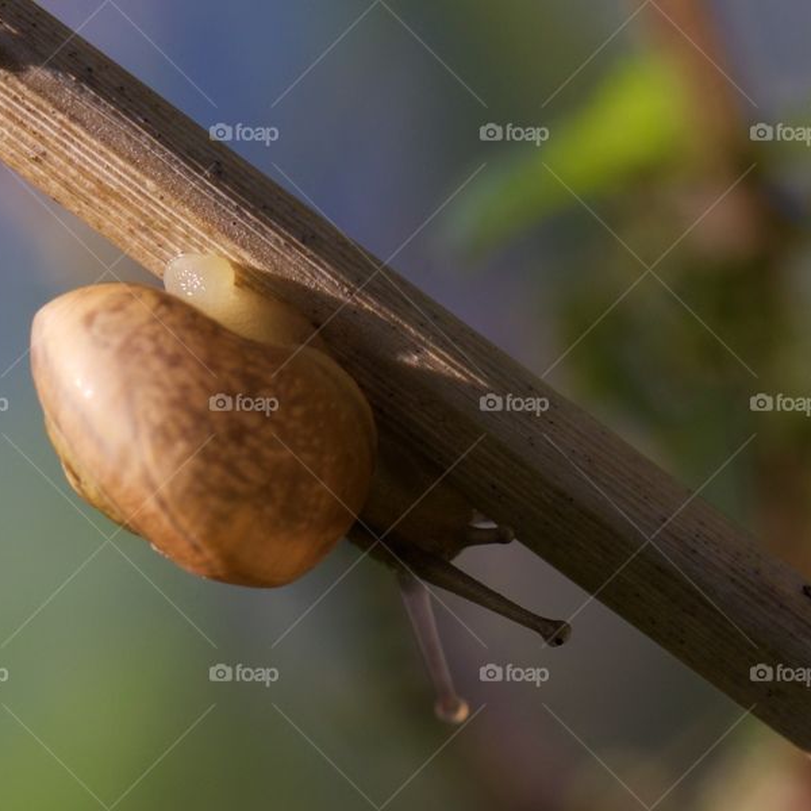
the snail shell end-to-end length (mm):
13
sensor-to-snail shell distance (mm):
57
